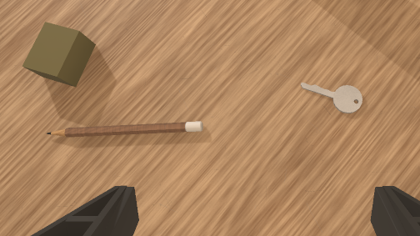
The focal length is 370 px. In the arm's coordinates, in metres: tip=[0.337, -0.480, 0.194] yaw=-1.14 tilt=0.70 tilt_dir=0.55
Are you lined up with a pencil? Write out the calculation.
Pencil: at (130, 129)
Where the gripper would land if lowered vertically: (279, 205)
Offset right in the image: about -0.133 m
Offset up in the image: about 0.065 m
Image right, in the arm's axes = (cos(yaw), sin(yaw)) = (cos(-1.14), sin(-1.14)) = (0.418, -0.909)
Image up, in the arm's axes = (-sin(yaw), cos(yaw)) = (0.909, 0.418)
Move = offset right * image right + offset up * image up = -0.133 * (0.418, -0.909) + 0.065 * (0.909, 0.418) = (0.003, 0.148) m
Goal = tip + move = (0.337, -0.480) + (0.003, 0.148) = (0.340, -0.332) m
Distance to move = sqrt(0.003^2 + 0.148^2) = 0.148 m
Lined up (within 0.02 m)? 0.148 >= 0.02, so no
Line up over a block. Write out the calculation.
Block: at (59, 54)
Where the gripper would land if lowered vertically: (279, 205)
Offset right in the image: about -0.199 m
Offset up in the image: about 0.132 m
Image right, in the arm's axes = (cos(yaw), sin(yaw)) = (cos(-1.14), sin(-1.14)) = (0.418, -0.909)
Image up, in the arm's axes = (-sin(yaw), cos(yaw)) = (0.909, 0.418)
Move = offset right * image right + offset up * image up = -0.199 * (0.418, -0.909) + 0.132 * (0.909, 0.418) = (0.037, 0.236) m
Goal = tip + move = (0.337, -0.480) + (0.037, 0.236) = (0.374, -0.244) m
Distance to move = sqrt(0.037^2 + 0.236^2) = 0.239 m
Lined up already (within 0.02 m)? 0.239 >= 0.02, so no
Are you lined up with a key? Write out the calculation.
Key: at (339, 97)
Where the gripper would land if lowered vertically: (279, 205)
Offset right in the image: about 0.056 m
Offset up in the image: about 0.091 m
Image right, in the arm's axes = (cos(yaw), sin(yaw)) = (cos(-1.14), sin(-1.14)) = (0.418, -0.909)
Image up, in the arm's axes = (-sin(yaw), cos(yaw)) = (0.909, 0.418)
Move = offset right * image right + offset up * image up = 0.056 * (0.418, -0.909) + 0.091 * (0.909, 0.418) = (0.106, -0.013) m
Goal = tip + move = (0.337, -0.480) + (0.106, -0.013) = (0.443, -0.493) m
Distance to move = sqrt(0.106^2 + (-0.013)^2) = 0.107 m
Lined up (within 0.02 m)? 0.107 >= 0.02, so no
